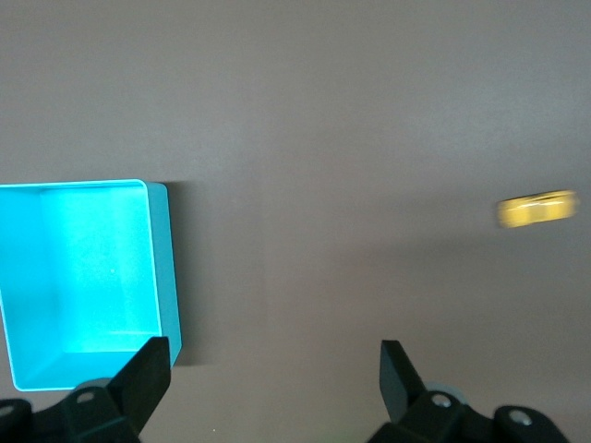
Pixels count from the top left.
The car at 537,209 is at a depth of 59.1 centimeters.
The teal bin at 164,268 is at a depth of 57.9 centimeters.
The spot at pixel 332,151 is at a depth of 59.1 centimeters.
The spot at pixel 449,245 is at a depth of 61.3 centimeters.
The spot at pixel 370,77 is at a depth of 57.2 centimeters.
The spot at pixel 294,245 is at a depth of 61.6 centimeters.
